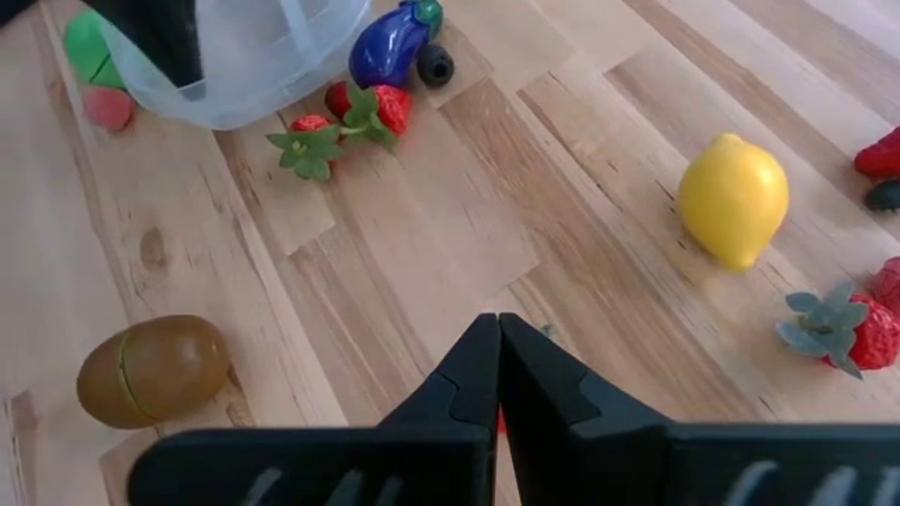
Say whether the arm needs to shift left or right to align with the strawberry at (845, 331). Right
how much sideways and how much vertical for the gripper to target the yellow lemon Right 109 millimetres, then up 13 millimetres
How far in front of the tool tip does the strawberry at (845, 331) sit along the tool axis, ignoring sideways offset? Around 63 millimetres
What left-right and up-down translation of the end effector aligns it with the dark berry at (436, 65), leaving depth alone? Left 24 millimetres, then up 67 millimetres
